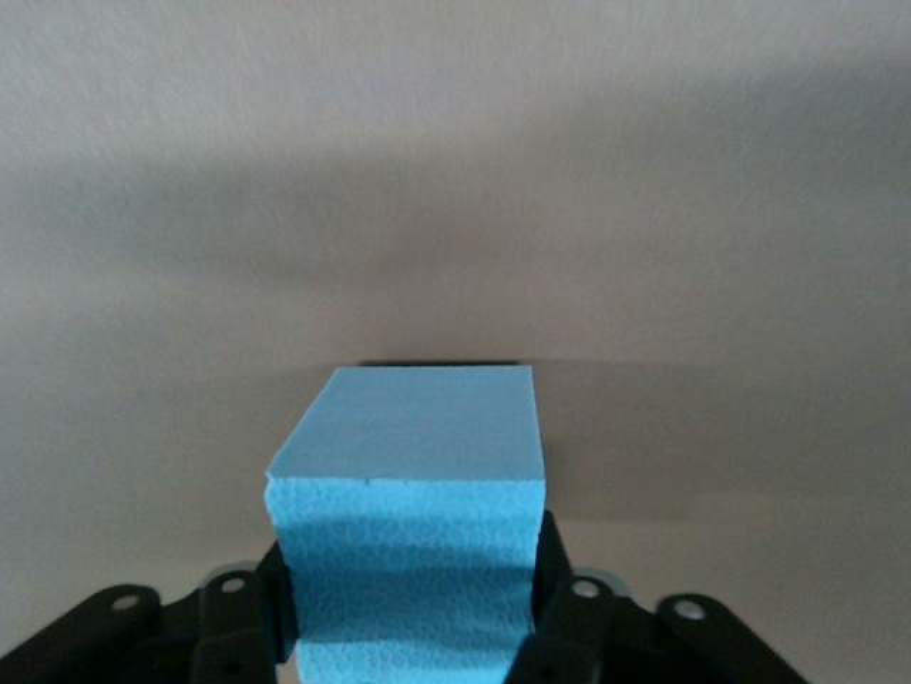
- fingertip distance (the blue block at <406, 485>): 2.5 in
